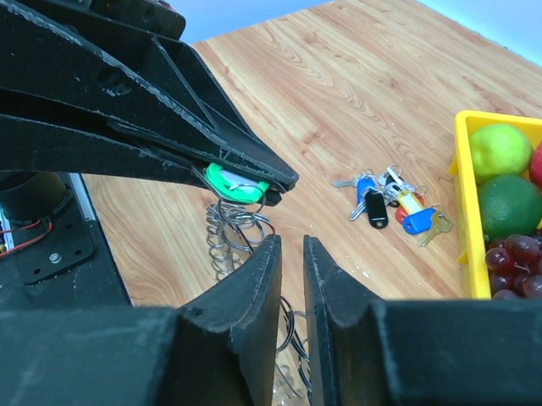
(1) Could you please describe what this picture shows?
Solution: Black robotic gripper parts and coiled cables are seen above a light wood-grain surface, with a bunch of keys and a yellow container of fruit nearby.
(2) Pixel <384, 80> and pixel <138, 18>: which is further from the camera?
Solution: pixel <384, 80>
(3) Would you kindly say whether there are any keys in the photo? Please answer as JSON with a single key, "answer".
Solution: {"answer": "yes"}
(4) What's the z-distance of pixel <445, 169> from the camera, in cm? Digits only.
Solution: 44.8
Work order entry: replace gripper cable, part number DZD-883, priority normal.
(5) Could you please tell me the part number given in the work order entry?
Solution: The part number is DZD-883.
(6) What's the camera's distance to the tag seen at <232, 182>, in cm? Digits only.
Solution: 13.2
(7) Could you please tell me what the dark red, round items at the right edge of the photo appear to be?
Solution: A bunch of grapes
